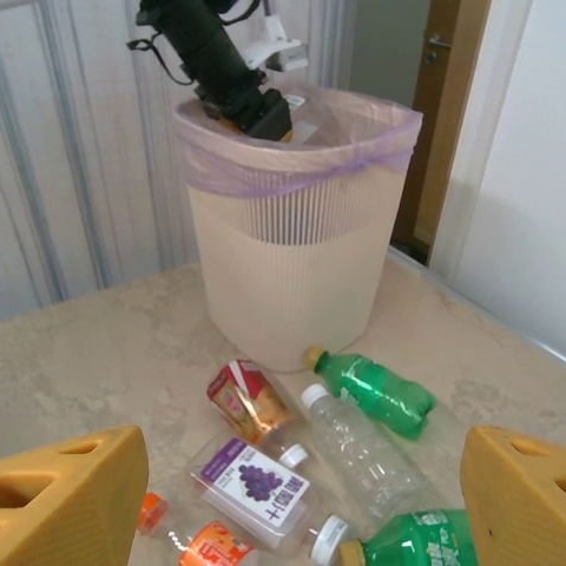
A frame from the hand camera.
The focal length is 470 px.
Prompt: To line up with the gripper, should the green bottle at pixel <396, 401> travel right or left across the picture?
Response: Left.

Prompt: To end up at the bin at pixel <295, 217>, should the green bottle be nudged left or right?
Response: Left.

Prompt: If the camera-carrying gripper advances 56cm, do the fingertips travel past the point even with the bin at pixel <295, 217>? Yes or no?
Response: Yes.

